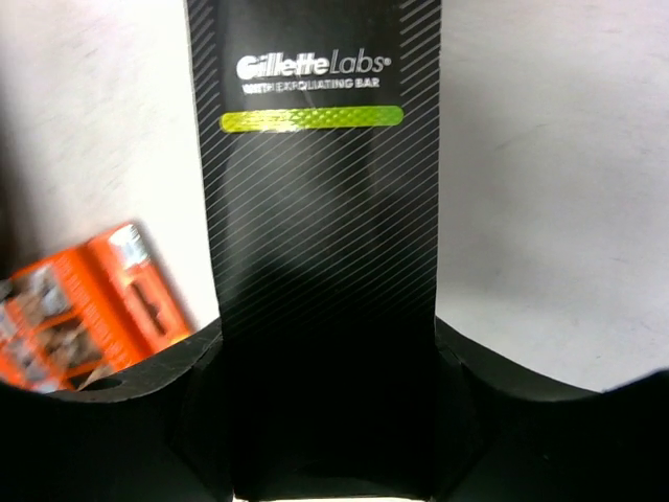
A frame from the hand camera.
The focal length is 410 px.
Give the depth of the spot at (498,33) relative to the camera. 16.8 cm
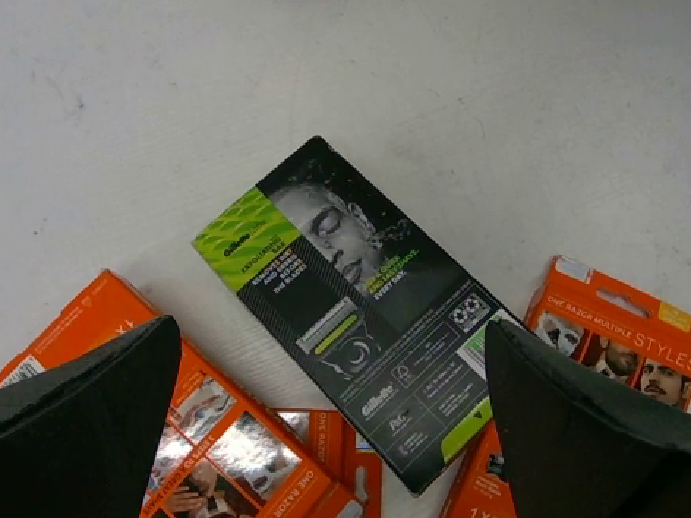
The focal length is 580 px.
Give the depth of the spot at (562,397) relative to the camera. 9.6 cm
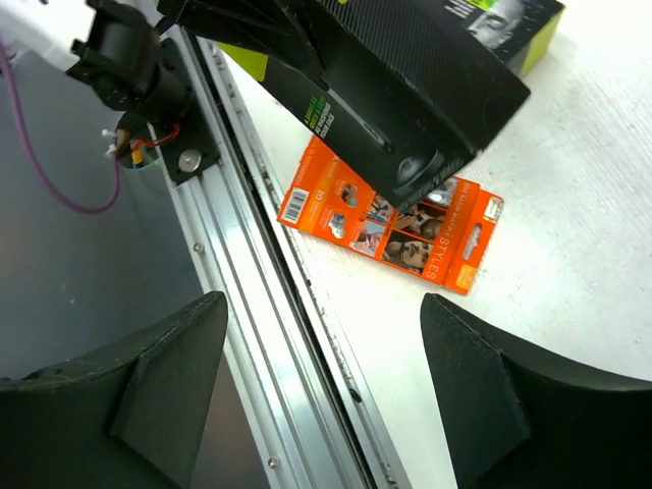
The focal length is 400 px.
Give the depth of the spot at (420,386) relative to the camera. 36.4 cm
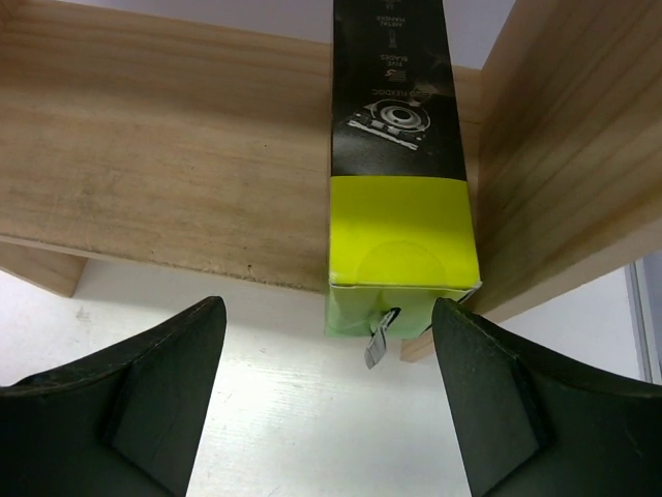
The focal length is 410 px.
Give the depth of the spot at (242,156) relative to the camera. 27.6 cm
